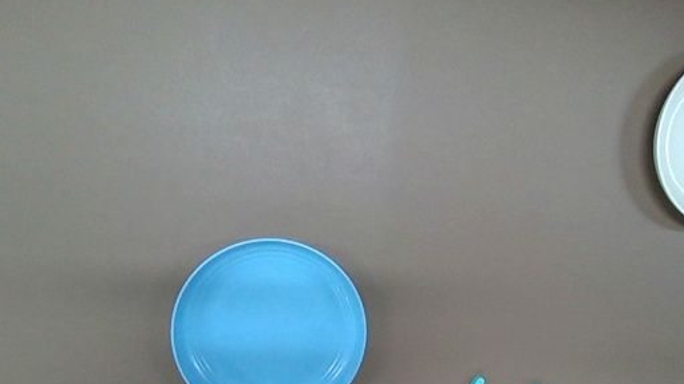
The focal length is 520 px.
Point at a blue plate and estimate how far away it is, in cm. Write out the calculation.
Location: (268, 321)
Edges: (172, 331), (366, 331)
Apparent span = 366 - 172 = 194 px
Physical span ≈ 19.8 cm
Depth = focal length · physical span / apparent span = 520 · 19.8 / 194 = 53.1 cm
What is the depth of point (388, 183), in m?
0.540
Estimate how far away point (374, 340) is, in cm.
56.9
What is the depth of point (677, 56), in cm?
54.5
